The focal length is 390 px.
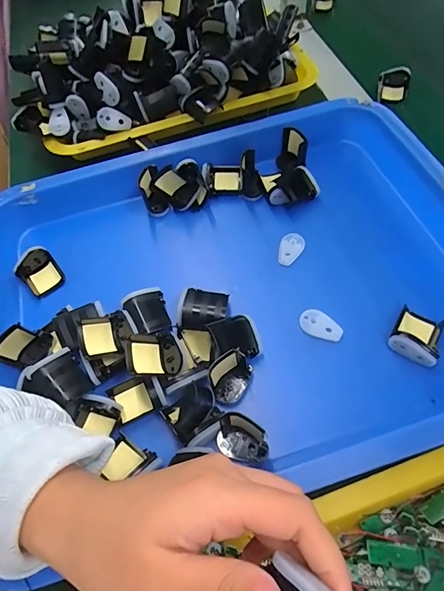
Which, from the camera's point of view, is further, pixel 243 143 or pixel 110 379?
pixel 243 143

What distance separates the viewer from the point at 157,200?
1.350ft

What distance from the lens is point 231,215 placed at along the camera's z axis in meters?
0.399

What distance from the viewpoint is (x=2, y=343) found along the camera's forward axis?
30.4cm

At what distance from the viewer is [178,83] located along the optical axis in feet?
1.431

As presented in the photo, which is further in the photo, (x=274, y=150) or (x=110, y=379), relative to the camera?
(x=274, y=150)

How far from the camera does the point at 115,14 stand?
0.458m

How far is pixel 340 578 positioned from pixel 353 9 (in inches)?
29.02

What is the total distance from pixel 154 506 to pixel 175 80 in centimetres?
42.7

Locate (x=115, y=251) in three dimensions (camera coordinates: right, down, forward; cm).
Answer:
(-10.9, -4.5, 39.7)

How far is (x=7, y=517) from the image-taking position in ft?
0.576

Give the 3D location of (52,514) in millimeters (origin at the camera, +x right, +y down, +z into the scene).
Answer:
(-76, 98, 174)

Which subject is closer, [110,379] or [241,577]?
[241,577]

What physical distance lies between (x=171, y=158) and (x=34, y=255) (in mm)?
166

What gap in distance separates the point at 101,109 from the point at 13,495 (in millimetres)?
381

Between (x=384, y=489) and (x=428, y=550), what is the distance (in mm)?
42

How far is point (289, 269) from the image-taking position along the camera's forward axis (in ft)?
1.188

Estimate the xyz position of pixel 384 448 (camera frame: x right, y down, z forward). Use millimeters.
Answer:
(102, 96, 246)

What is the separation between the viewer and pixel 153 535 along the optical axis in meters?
0.150

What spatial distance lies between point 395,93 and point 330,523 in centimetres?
49.3

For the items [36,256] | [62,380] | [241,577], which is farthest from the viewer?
[36,256]

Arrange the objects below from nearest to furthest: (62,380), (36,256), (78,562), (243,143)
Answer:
(78,562)
(62,380)
(36,256)
(243,143)

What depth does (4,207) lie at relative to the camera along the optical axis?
38.5 cm
